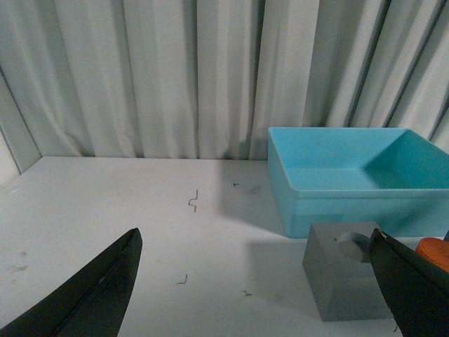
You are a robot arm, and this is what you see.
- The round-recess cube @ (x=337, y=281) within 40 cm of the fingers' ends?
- yes
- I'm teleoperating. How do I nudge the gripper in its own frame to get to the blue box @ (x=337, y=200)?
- 15.8 cm right, 17.2 cm down, 25.8 cm forward
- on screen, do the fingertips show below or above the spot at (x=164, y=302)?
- above
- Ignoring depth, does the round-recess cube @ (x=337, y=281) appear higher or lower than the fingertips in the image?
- lower
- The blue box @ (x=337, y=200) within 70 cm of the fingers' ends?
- yes
